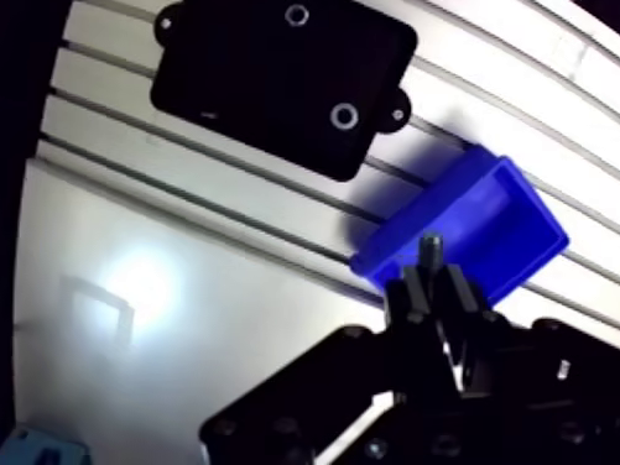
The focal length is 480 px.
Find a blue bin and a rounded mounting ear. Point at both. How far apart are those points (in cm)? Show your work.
Blue bin: at (480, 207), depth ≈ 44.2 cm
Rounded mounting ear: at (400, 110), depth ≈ 39.8 cm
Gap across the image ≈ 11.5 cm
Depth gap = 44.2 - 39.8 = 4.4 cm
Straight-line distance = √(gap across the image² + depth gap²) = √(11.5² + 4.4²) = 12.3 cm
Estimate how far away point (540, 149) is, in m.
0.420
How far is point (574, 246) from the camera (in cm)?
46.0
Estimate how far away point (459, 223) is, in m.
0.449
